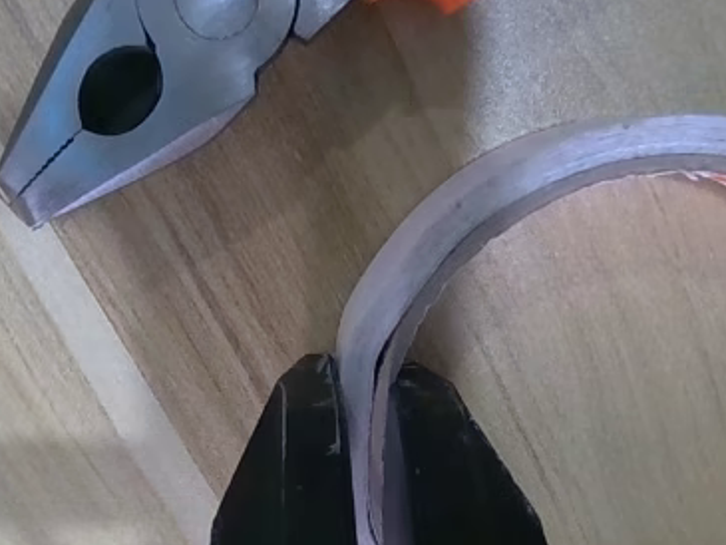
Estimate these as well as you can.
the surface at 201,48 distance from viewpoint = 94mm
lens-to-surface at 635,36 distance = 113mm
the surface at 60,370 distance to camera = 116mm
